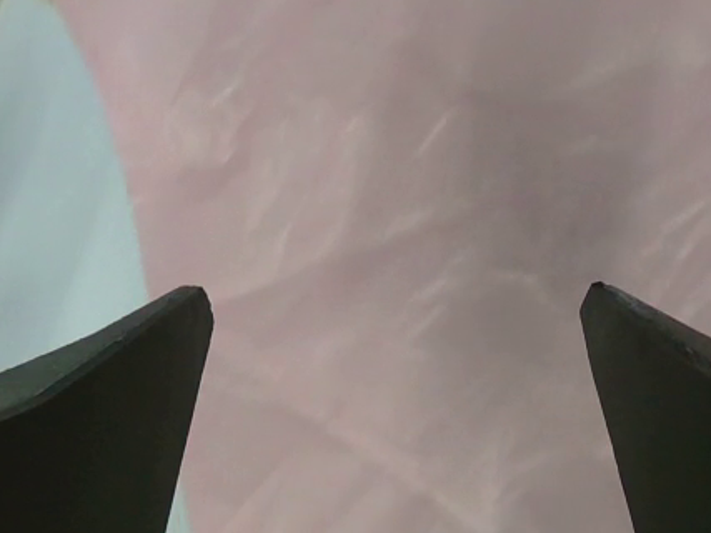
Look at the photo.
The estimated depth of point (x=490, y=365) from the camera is 0.38 m.
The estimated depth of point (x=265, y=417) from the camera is 0.45 m.
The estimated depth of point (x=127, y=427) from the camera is 0.11 m.
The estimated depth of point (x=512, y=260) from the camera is 0.38 m.
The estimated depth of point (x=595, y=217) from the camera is 0.36 m.
